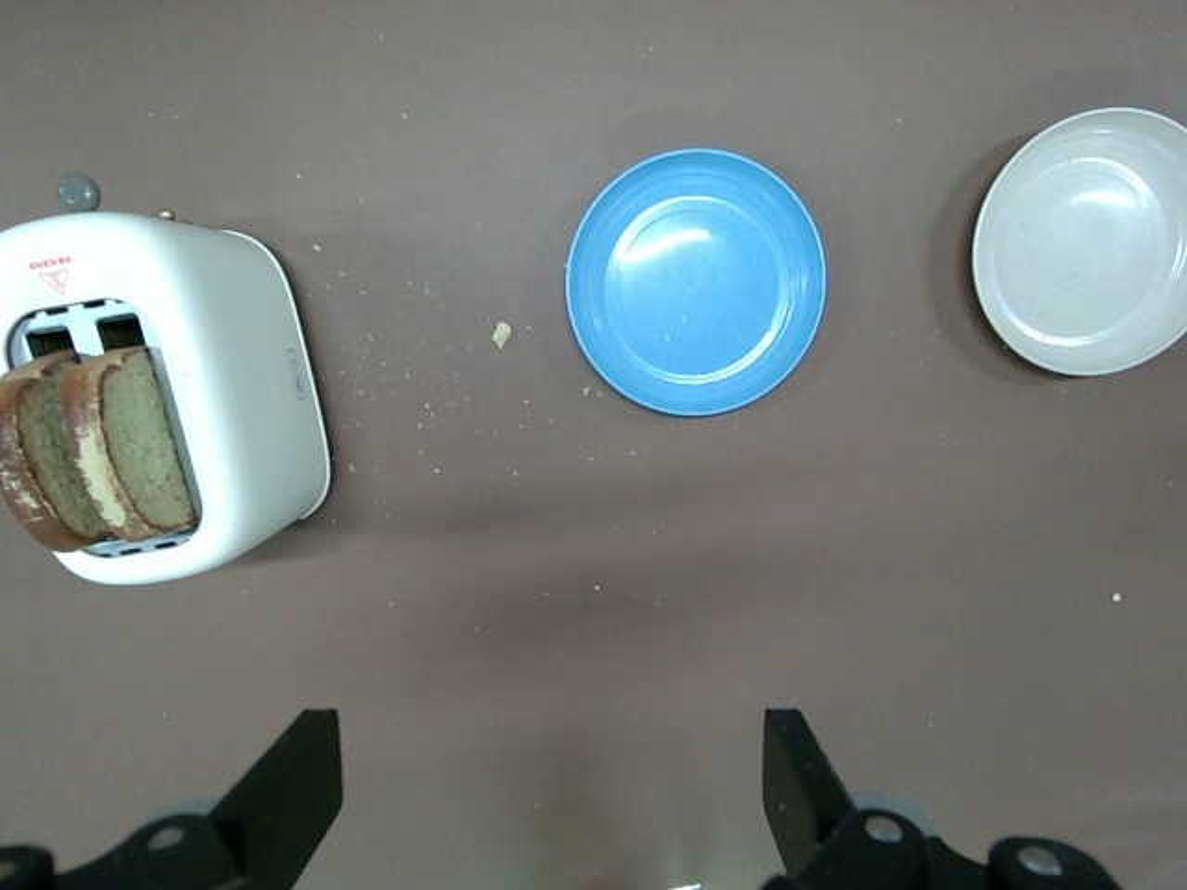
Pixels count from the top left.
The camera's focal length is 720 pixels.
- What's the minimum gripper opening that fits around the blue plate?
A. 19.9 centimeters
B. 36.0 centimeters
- A. 19.9 centimeters
